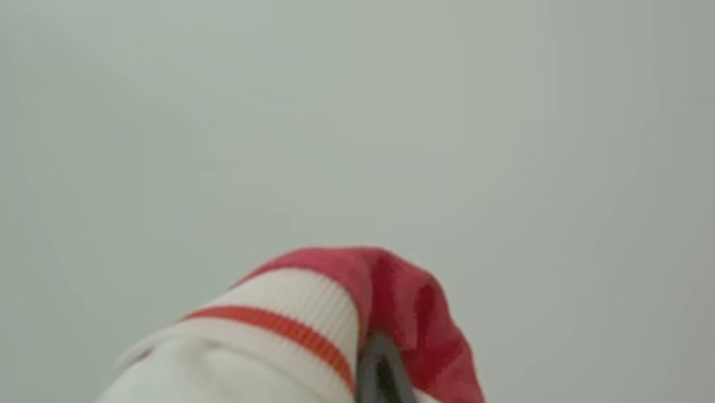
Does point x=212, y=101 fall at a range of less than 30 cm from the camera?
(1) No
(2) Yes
1
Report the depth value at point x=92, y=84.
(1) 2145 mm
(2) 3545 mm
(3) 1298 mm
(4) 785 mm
4
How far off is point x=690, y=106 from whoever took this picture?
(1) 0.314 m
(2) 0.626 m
2
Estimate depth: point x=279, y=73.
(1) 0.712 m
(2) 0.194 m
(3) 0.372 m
1
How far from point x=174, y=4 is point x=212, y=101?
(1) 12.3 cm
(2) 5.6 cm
1
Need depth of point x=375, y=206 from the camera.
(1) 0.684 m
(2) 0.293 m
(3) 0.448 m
1
